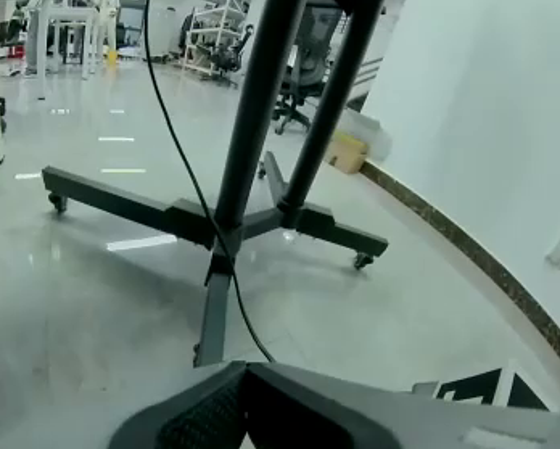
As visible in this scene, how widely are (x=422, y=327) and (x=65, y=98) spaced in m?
2.187

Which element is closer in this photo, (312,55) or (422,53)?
(422,53)

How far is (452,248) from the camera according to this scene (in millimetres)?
1181

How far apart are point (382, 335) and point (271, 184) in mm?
507

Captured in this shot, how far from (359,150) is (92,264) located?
148.4cm

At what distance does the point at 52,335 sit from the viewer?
23.8 cm

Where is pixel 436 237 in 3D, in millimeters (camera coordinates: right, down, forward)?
(832, 56, 1207)

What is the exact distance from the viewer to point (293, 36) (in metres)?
0.271

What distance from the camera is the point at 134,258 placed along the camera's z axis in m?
0.422

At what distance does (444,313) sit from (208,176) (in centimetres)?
90.2

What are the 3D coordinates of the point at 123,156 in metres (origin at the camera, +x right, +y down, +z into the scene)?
(-0.547, -0.253, 0.742)

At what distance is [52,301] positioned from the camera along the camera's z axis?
0.276 m

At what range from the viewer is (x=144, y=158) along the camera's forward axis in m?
0.782

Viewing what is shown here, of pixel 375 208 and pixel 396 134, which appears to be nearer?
pixel 375 208

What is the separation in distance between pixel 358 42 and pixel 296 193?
316mm

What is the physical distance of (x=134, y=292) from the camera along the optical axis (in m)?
0.364

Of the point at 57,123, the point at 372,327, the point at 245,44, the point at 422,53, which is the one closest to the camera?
the point at 372,327

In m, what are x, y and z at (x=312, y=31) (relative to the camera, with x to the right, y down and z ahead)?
(0.264, -1.326, 1.466)

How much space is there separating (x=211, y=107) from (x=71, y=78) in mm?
1668

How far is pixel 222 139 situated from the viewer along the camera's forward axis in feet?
4.104

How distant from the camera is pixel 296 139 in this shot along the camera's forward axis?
6.035ft

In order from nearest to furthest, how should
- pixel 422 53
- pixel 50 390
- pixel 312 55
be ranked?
pixel 50 390 < pixel 422 53 < pixel 312 55

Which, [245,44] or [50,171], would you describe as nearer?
[50,171]
